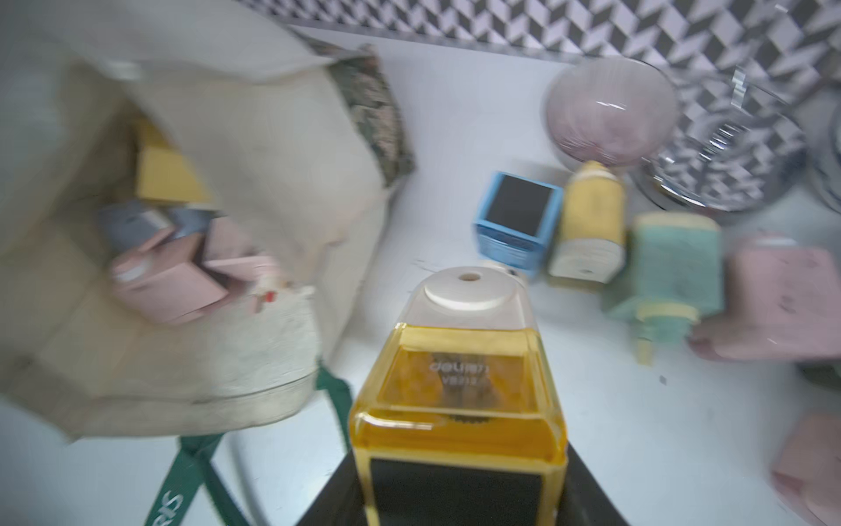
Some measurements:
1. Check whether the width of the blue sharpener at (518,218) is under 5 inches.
Yes
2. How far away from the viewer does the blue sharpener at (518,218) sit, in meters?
Estimated at 0.221 meters.
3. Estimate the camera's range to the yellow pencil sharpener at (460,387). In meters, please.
Looks like 0.067 meters.
